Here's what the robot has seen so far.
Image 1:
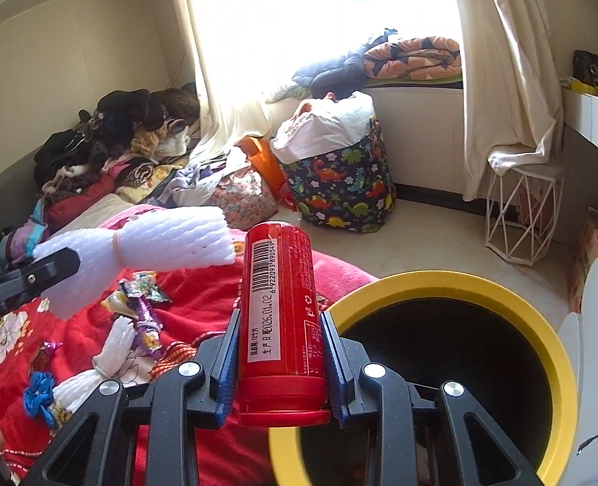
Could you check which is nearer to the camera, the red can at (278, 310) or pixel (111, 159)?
That's the red can at (278, 310).
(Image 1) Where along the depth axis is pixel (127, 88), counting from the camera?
Its depth is about 181.5 cm.
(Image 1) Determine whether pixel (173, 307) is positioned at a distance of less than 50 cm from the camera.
Yes.
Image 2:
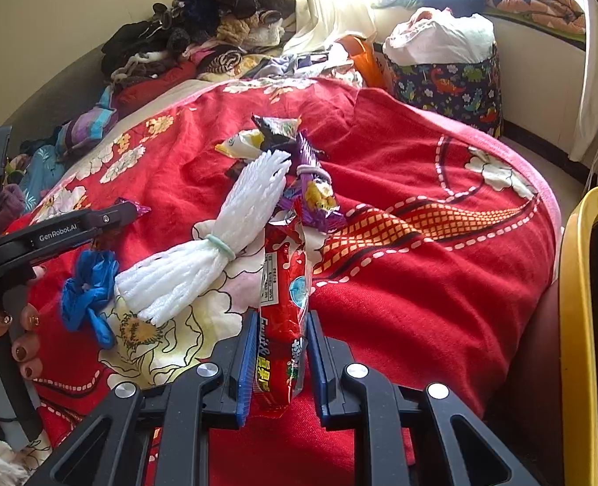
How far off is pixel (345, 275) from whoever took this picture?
It's 16.1 cm away.
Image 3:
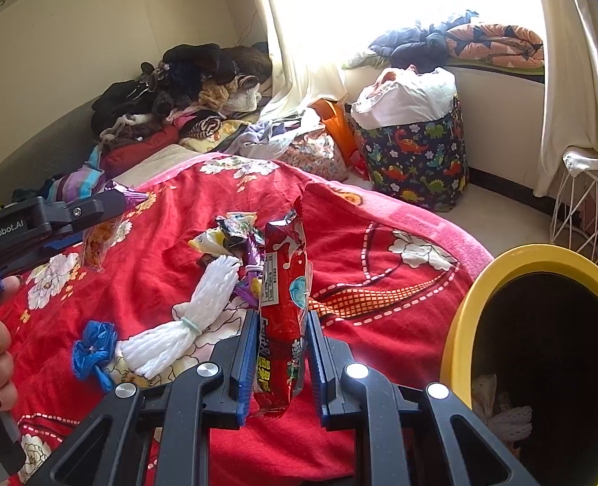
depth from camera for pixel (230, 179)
Around 52.8 cm.
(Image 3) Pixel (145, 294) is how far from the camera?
Depth: 27.5 cm.
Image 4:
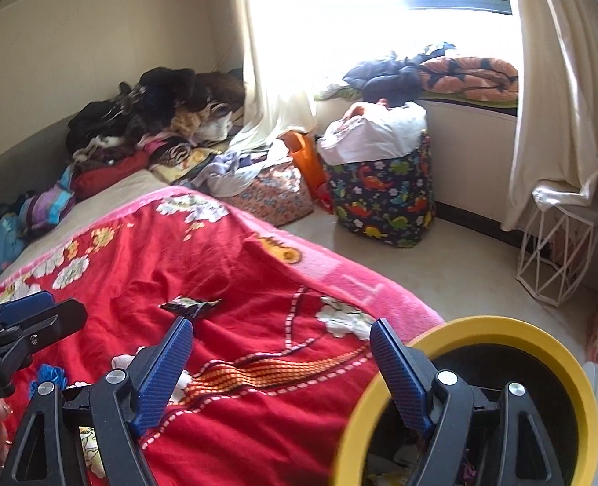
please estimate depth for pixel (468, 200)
The camera is 117.5 cm from pixel (468, 200).
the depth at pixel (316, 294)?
It's about 30.1 cm away.
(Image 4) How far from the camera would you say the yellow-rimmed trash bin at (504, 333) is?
Around 19.2 cm.
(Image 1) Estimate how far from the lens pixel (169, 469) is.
About 3.7 cm.
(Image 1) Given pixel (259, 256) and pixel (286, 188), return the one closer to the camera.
Pixel (259, 256) is closest.
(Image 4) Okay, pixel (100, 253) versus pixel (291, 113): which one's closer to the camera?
Going with pixel (100, 253).
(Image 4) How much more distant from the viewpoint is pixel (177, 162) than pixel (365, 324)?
123.5 cm more distance.
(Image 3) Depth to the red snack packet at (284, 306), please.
Around 11.1 cm.
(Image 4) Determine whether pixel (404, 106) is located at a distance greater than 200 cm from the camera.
No.
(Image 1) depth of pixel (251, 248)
It's about 12.1 cm away.
